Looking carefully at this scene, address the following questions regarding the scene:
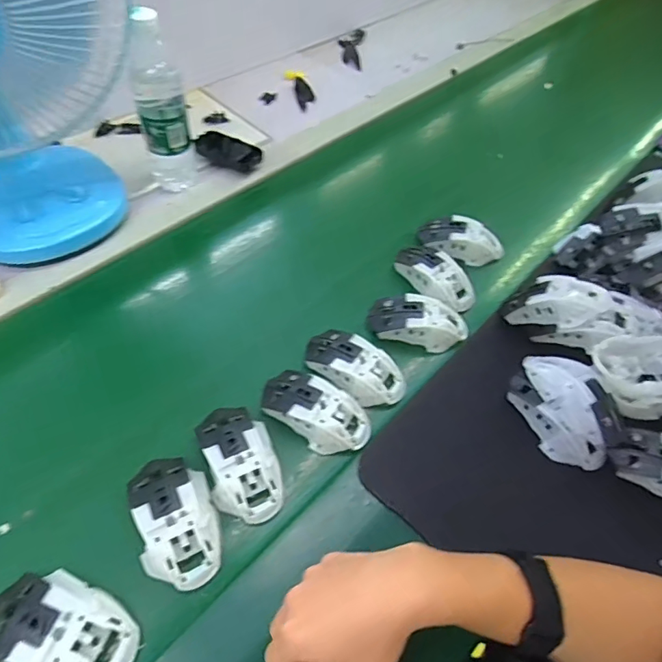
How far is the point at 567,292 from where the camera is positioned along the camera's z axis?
0.542 meters

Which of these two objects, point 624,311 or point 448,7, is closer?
point 624,311

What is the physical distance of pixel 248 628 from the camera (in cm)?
40.0

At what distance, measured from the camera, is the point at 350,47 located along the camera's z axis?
1040 mm

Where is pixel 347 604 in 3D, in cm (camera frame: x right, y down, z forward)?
(1.1, 17.9, 31.9)

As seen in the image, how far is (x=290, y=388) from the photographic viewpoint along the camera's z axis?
19.67 inches

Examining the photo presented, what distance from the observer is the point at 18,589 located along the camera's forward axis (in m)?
0.389

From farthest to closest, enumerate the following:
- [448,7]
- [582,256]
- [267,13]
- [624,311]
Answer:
[267,13] → [448,7] → [582,256] → [624,311]

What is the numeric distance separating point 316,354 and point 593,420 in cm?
28.6

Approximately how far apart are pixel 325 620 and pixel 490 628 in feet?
0.370

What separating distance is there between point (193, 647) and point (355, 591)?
160mm

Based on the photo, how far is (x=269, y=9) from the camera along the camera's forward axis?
87.13 inches

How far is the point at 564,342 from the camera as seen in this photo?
55.9 centimetres

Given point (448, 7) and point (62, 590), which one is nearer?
point (62, 590)

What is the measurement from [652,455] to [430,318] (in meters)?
0.258

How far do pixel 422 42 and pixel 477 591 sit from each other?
109.9cm

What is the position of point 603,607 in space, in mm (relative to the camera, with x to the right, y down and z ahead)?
(199, 202, 356)

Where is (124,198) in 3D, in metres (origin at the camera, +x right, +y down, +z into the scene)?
(-0.281, -0.181, 0.666)

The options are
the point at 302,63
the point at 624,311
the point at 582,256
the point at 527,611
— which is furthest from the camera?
the point at 302,63

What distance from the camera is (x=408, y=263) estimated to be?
2.112 ft

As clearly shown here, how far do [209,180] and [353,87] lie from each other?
0.402 metres

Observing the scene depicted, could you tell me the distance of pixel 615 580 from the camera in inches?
14.19

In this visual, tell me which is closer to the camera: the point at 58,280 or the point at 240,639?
the point at 240,639
